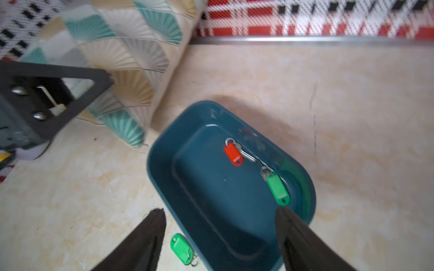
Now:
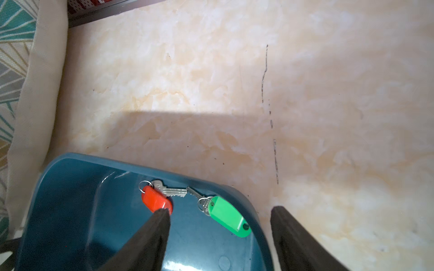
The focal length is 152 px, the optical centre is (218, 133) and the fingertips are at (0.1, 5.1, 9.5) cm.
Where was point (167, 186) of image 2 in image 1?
[244, 150]
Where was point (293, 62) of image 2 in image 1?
[331, 93]
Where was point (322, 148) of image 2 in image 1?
[344, 141]
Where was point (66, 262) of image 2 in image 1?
[160, 165]
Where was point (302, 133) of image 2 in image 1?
[333, 131]
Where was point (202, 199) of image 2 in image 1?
[265, 169]
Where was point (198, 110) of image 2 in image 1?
[267, 107]
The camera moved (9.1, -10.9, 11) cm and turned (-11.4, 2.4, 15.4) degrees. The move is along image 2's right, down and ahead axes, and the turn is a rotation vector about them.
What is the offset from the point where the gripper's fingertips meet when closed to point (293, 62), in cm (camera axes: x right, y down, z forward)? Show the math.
In image 1: (331, 93)
Lens distortion: small
Without the rotation = (331, 93) rotated by (11.4, -2.4, -15.4) degrees = (312, 30)
Disparity in y = 30 - 62 = -32 px
Pixels from centre = 30 - 133 = -103 px
Depth = (focal length * move down - pixels from centre * move ahead) / disparity = (152 * (-10.9) - (-103) * 11) / (-32) = (-1656.8 - (-1133)) / (-32) = -523.8 / (-32) = 16.4 cm
Right of the camera: about 8.1 cm
Down from the camera: about -7.1 cm
From the fingertips = (right, down, depth) - fingertips = (8.1, -7.1, 16.4) - (0.1, 5.1, 9.5) = (8.0, -12.2, 6.9) cm
Between the fingers? no
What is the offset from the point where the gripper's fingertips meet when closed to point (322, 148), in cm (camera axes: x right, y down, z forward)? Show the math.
In image 1: (344, 141)
Lens distortion: small
Without the rotation = (344, 141) rotated by (11.4, -2.4, -15.4) degrees = (331, 78)
Disparity in y = 78 - 148 = -70 px
Pixels from centre = 78 - 133 = -55 px
Depth = (focal length * move down - pixels from centre * move ahead) / disparity = (152 * (-10.9) - (-55) * 11) / (-70) = (-1656.8 - (-605)) / (-70) = -1051.8 / (-70) = 15.0 cm
Right of the camera = (x - centre x) * depth / focal length = (322 - 218) * 15.0 / 152 = 10.3 cm
Down from the camera = (y - centre y) * depth / focal length = (148 - 133) * 15.0 / 152 = 1.5 cm
From the fingertips = (right, down, depth) - fingertips = (10.3, 1.5, 15.0) - (0.1, 5.1, 9.5) = (10.2, -3.6, 5.5) cm
Between the fingers? no
